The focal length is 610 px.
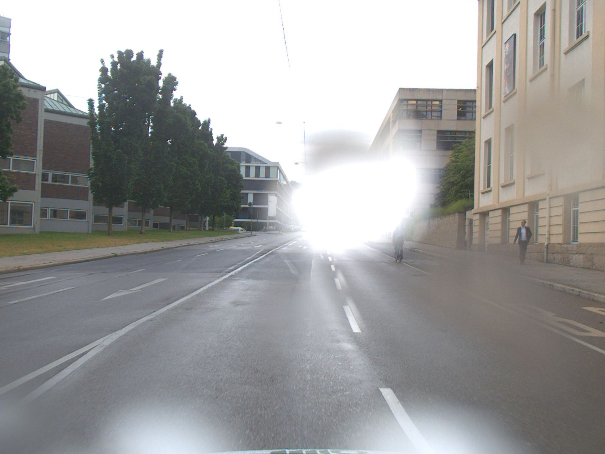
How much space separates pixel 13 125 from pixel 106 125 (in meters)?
10.3

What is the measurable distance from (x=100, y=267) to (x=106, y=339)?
13495mm

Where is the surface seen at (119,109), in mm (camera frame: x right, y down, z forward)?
(-14114, -8653, 46727)

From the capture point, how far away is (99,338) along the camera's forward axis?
8093mm

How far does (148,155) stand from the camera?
2324 inches

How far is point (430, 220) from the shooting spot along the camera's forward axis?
2192 inches

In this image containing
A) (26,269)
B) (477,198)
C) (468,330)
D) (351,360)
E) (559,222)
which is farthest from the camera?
(477,198)

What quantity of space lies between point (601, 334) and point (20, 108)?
33.3 metres

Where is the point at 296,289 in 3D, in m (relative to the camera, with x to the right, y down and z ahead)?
(-0.16, 1.43, 14.66)

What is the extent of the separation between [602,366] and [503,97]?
3148cm

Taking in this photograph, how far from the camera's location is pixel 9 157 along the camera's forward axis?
40.9m

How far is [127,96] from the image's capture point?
154 ft

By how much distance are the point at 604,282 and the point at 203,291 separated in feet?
37.1

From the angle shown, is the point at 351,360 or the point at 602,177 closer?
the point at 351,360

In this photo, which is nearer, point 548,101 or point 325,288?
point 325,288

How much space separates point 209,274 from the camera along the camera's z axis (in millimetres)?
18354

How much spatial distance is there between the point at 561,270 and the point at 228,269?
11837 mm

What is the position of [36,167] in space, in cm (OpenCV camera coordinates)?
(-1859, -396, 4227)

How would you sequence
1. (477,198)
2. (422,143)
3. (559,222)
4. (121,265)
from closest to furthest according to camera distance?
(121,265) → (559,222) → (477,198) → (422,143)

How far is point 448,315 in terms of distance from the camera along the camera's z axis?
11.0 meters

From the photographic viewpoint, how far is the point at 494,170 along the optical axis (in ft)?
123

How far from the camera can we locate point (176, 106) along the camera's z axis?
189ft

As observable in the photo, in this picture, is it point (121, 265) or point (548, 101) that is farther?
point (548, 101)
